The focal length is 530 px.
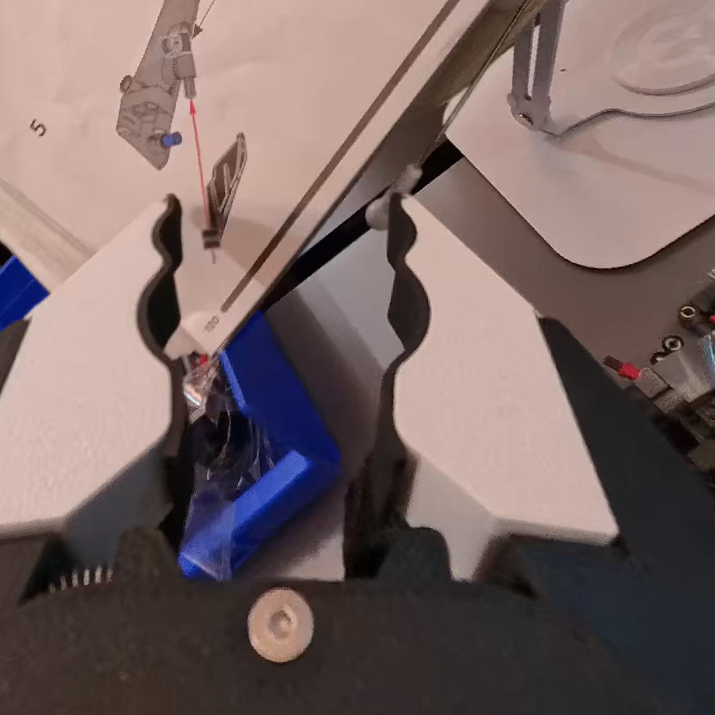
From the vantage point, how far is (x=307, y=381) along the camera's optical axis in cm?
34.9

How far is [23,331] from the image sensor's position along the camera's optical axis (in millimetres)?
82

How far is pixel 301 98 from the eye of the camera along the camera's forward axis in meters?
0.129

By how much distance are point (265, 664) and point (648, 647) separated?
0.120 feet

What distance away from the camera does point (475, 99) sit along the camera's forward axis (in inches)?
13.36

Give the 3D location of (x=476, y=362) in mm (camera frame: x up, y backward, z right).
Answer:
(0, -87, 18)

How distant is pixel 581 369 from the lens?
0.088 m

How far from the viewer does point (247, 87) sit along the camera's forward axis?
0.129 m

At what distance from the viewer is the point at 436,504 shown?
74 millimetres

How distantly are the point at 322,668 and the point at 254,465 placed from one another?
27.2 centimetres

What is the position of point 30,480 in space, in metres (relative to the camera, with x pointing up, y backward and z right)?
(-0.015, -0.065, -0.041)

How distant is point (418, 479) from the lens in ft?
0.244

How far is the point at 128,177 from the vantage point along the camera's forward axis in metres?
0.142

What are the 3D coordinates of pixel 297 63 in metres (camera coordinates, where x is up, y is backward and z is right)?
(0.076, -0.126, -0.015)
